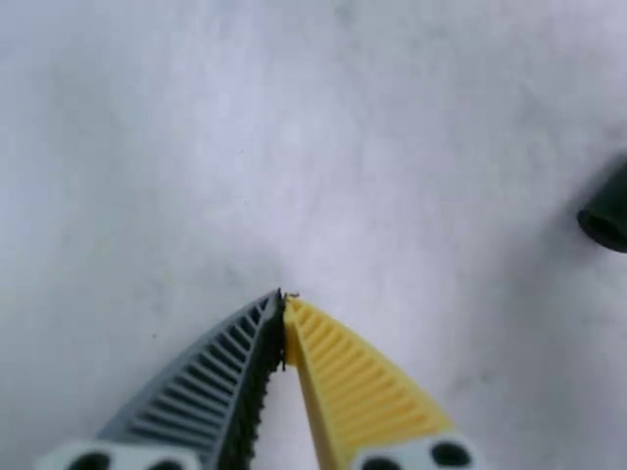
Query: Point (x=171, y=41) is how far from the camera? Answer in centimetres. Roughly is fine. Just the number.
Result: 15
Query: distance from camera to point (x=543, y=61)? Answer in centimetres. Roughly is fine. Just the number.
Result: 14
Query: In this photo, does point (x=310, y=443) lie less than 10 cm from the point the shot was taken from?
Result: No.
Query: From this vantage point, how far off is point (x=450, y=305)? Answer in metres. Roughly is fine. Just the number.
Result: 0.14
